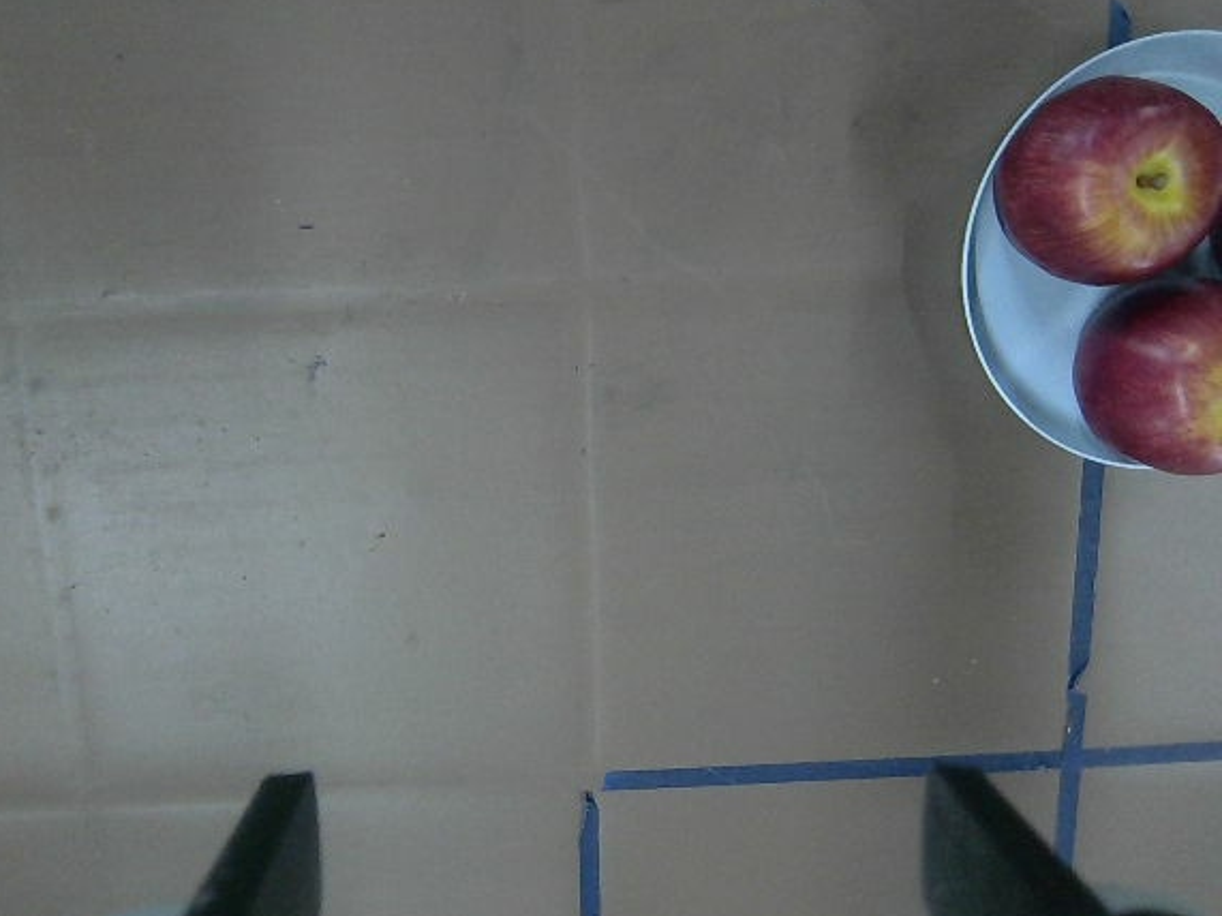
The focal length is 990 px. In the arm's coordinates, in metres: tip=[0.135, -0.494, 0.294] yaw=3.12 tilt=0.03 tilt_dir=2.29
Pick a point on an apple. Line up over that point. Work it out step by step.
Apple: pixel (1109, 176)
Spot straight below the gripper: (560, 483)
Offset right in the image: about 0.201 m
Offset up in the image: about 0.122 m
Image right, in the arm's axes = (cos(yaw), sin(yaw)) = (cos(3.12), sin(3.12)) = (-1.000, 0.022)
Image up, in the arm's axes = (-sin(yaw), cos(yaw)) = (-0.022, -1.000)
Move = offset right * image right + offset up * image up = 0.201 * (-1.000, 0.022) + 0.122 * (-0.022, -1.000) = (-0.204, -0.118) m
Goal = tip + move = (0.135, -0.494) + (-0.204, -0.118) = (-0.069, -0.612) m
Distance to move = sqrt((-0.204)^2 + (-0.118)^2) = 0.236 m
Lined up before the move (within 0.02 m)? 0.236 >= 0.02, so no
